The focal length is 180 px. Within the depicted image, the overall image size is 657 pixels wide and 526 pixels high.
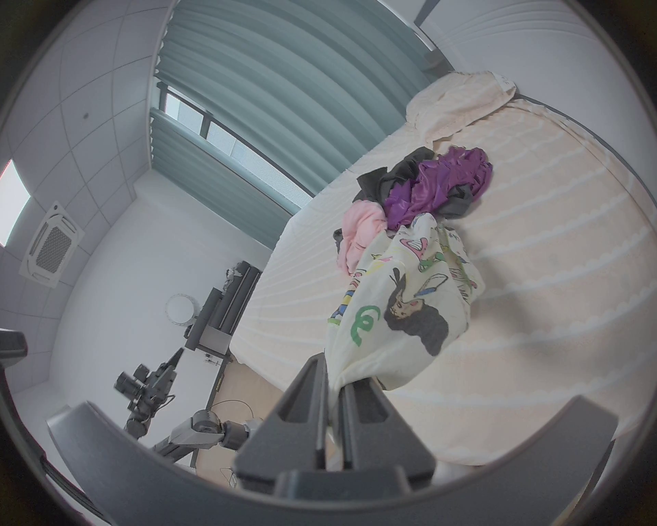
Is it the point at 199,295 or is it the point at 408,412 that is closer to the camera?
the point at 408,412

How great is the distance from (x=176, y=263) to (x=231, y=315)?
1293mm

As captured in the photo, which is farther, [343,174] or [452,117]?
[343,174]

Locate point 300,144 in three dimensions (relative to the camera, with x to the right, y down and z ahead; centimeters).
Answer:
(-25.8, -113.6, 149.9)

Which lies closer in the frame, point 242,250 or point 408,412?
point 408,412

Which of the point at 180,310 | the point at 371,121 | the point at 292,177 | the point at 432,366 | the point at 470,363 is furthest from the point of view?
the point at 180,310

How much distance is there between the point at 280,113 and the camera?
126.8 cm

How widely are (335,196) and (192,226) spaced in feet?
8.981

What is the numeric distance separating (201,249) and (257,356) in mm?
2759

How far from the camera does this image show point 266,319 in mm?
881

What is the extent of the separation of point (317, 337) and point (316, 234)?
1.983 ft

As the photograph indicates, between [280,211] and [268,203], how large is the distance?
0.611 feet

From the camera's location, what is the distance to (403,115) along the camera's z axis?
1.076 meters

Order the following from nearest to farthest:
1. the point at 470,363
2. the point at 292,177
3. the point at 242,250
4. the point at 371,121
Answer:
1. the point at 470,363
2. the point at 371,121
3. the point at 292,177
4. the point at 242,250

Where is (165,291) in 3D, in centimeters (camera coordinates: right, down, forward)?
(-259.0, 44.6, 217.7)

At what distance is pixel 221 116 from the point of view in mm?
1337

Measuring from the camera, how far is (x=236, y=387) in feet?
6.542

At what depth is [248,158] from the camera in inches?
72.31

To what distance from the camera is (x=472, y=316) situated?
221 mm

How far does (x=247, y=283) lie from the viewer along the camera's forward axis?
2806 millimetres

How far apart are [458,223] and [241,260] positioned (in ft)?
10.560

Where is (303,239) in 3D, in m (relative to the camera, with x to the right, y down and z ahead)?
(-0.155, -0.154, 1.126)

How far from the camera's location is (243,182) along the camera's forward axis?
2041mm
